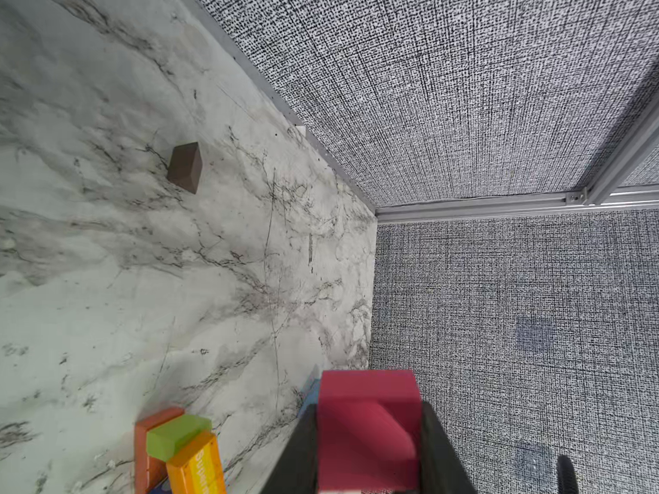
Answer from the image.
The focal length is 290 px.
which nearer the orange block at x=201, y=471 vs the spot at x=209, y=341	the orange block at x=201, y=471
which nearer the lime block at x=177, y=435 vs the spot at x=646, y=355	the lime block at x=177, y=435
which nearer the spot at x=566, y=450 vs the spot at x=183, y=160	the spot at x=183, y=160
which nearer the spot at x=251, y=361 vs the red-orange bar at x=141, y=456	the red-orange bar at x=141, y=456
